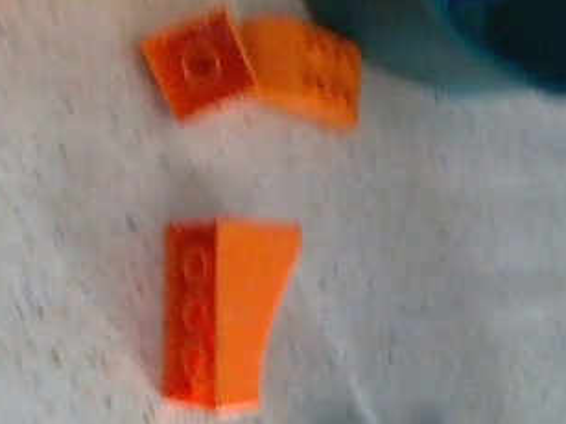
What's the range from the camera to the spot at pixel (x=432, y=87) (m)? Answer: Around 0.35 m.
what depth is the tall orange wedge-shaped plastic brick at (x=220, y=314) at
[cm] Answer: Around 23 cm.
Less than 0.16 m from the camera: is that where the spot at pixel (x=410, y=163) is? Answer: No.
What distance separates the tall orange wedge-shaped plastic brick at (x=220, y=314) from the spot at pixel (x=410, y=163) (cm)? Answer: Around 16 cm.
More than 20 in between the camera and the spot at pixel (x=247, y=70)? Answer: No.
